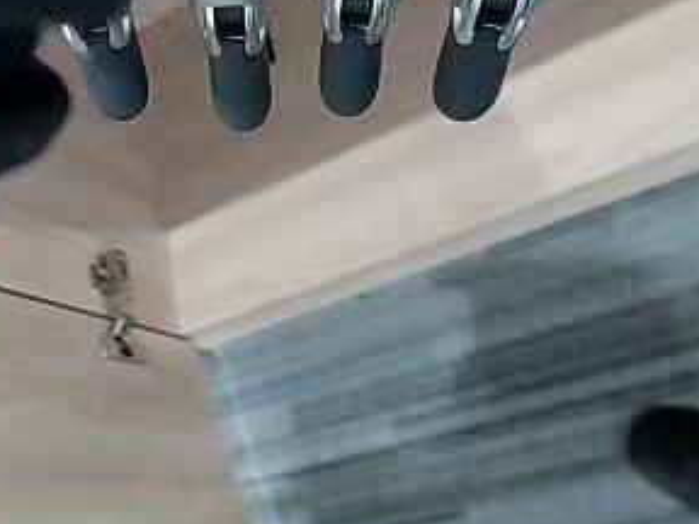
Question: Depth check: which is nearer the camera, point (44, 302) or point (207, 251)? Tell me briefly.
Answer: Point (44, 302) is nearer the lens.

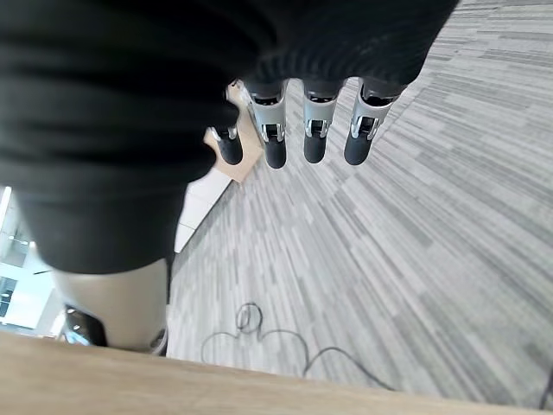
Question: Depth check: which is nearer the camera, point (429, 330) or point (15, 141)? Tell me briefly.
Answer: Point (15, 141) is nearer the lens.

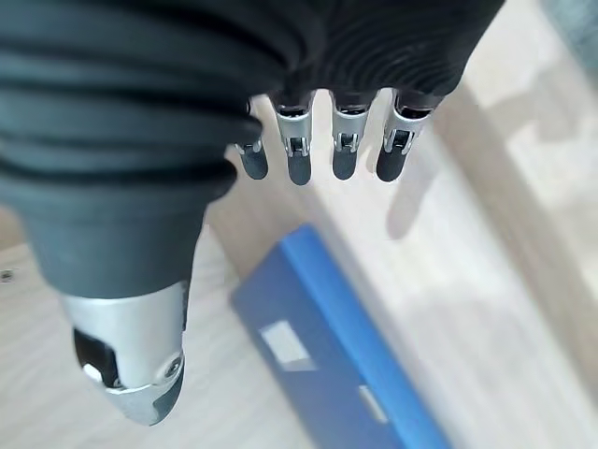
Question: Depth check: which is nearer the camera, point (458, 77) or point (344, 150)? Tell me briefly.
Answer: Point (458, 77) is nearer the lens.

